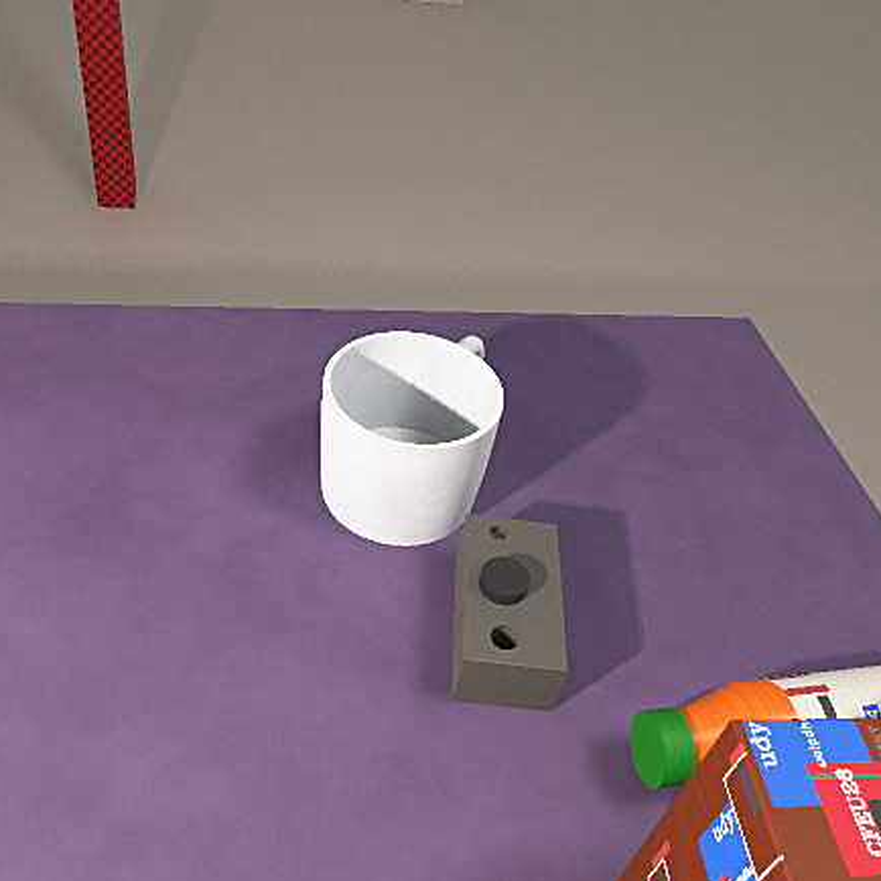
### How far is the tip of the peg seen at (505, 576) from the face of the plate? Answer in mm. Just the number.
7

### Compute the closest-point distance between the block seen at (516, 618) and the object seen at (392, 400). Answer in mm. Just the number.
11

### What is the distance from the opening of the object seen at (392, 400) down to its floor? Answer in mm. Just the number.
59

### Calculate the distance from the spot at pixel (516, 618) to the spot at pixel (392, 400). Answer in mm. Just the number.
150

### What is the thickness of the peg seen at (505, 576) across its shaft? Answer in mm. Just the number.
22

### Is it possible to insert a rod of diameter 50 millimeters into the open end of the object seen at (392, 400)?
Yes

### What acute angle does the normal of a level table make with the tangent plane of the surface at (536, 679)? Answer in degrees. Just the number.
0

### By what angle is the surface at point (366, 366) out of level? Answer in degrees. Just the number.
89

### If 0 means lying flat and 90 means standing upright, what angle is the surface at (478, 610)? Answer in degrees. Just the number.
1

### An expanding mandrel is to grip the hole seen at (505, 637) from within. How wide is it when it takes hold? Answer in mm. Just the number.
12

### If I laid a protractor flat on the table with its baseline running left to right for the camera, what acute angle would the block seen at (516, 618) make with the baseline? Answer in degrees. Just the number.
88

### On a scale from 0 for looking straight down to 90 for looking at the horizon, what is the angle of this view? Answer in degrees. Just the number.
48

